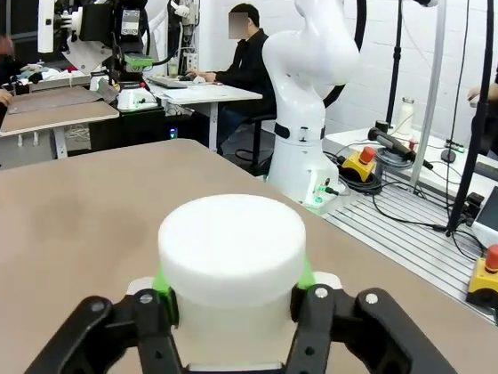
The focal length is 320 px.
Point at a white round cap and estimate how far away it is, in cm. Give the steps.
Position in the image: (233, 249)
Endpoints: (159, 256), (304, 246)
Size in the image = sqrt((304 - 159)^2 + (256 - 246)^2) = 145 px
Physical size ≈ 5.0 cm
Distance = focal length * physical size / size in the image = 320 * 5.0 / 145 = 11.0 cm
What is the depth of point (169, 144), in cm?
72.5
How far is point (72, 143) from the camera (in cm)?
239.9
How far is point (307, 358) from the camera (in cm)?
7.9
